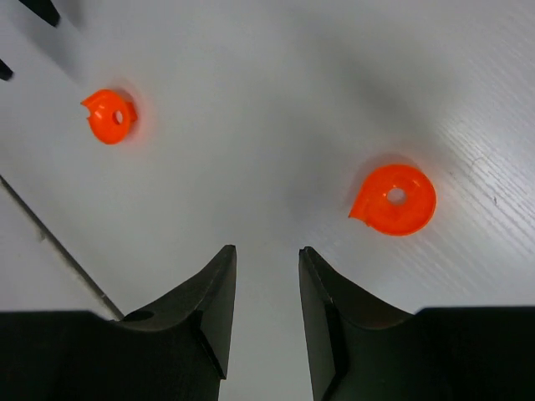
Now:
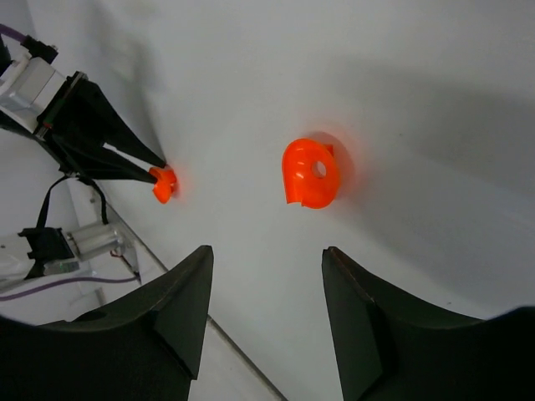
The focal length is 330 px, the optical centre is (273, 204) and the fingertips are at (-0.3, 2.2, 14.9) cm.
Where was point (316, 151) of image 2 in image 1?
[407, 181]
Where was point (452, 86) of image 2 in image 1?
out of view
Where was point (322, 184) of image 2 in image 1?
[395, 211]
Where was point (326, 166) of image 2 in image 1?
[407, 197]
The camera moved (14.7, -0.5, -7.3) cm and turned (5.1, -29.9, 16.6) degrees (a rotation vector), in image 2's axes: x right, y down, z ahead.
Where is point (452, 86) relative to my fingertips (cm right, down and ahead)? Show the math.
In image 1: out of view, so can't triangulate
Estimated depth ≈ 15.3 cm
Right of the camera ≈ 8.4 cm
Down from the camera ≈ -5.6 cm
Offset = (right, down, depth) - fingertips = (8.4, -5.6, 15.3) - (-0.3, 2.2, 14.9) = (8.7, -7.8, 0.4) cm
Between the fingers? no
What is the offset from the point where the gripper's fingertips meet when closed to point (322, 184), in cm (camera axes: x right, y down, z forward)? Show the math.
In image 1: (395, 211)
Lens distortion: small
With the camera's turn undone = (395, 211) rotated by (-5.1, 29.9, -16.6) degrees = (666, 166)
Disparity in x = 666 - 322 = 344 px
Pixels from centre = 666 - 273 = 393 px
Depth = (focal length × move right - pixels from centre × move ahead) / disparity = (330 × 14.7 - 393 × (-7.3)) / 344 = (4851 - (-2868.9)) / 344 = 7719.9 / 344 = 22.4 cm
Right of the camera = (x - centre x) × depth / focal length = (322 - 273) × 22.4 / 330 = 3.3 cm
Down from the camera = (y - centre y) × depth / focal length = (184 - 204) × 22.4 / 330 = -1.4 cm
Offset = (right, down, depth) - fingertips = (3.3, -1.4, 22.4) - (-0.3, 2.2, 14.9) = (3.6, -3.6, 7.5) cm
Between the fingers? no
